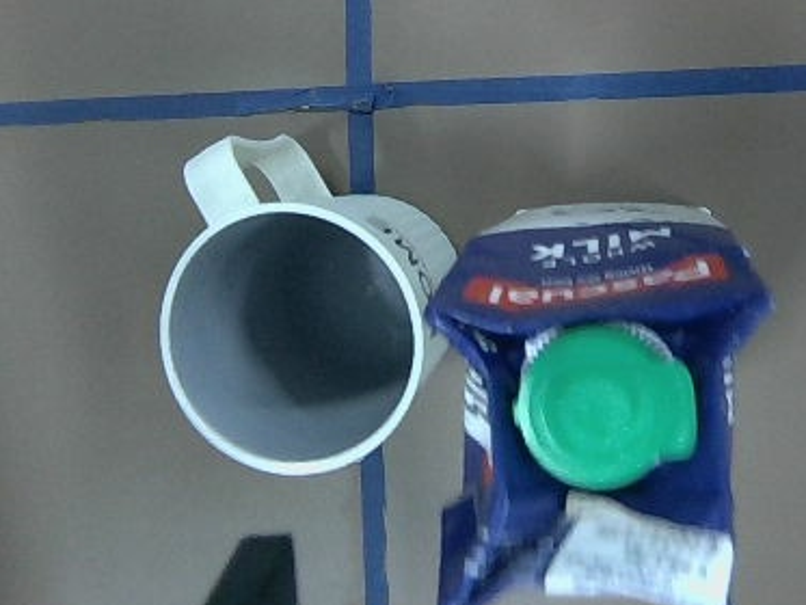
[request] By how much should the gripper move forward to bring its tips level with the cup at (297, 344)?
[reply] ~222 mm.
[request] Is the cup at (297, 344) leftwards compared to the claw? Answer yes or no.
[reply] Yes.
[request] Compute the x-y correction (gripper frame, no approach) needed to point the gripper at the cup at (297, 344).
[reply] 98 mm to the left and 27 mm down.
